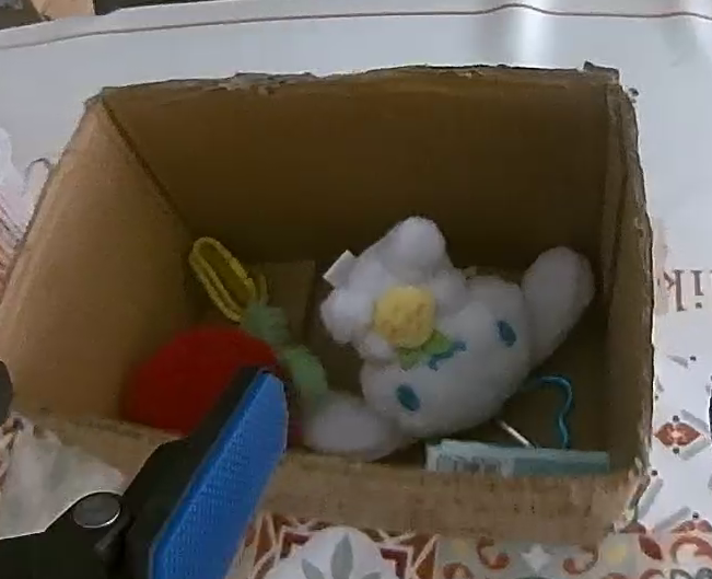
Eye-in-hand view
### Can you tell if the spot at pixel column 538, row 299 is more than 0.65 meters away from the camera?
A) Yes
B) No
B

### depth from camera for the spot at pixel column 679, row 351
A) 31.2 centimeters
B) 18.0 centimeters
A

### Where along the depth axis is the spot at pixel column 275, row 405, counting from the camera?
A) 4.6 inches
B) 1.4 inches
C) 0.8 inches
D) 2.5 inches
A

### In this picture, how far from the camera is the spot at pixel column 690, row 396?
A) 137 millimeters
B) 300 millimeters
B

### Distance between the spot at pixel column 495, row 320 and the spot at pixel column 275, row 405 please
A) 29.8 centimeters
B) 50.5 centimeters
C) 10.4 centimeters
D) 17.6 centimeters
D

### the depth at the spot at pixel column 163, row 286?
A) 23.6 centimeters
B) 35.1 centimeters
B

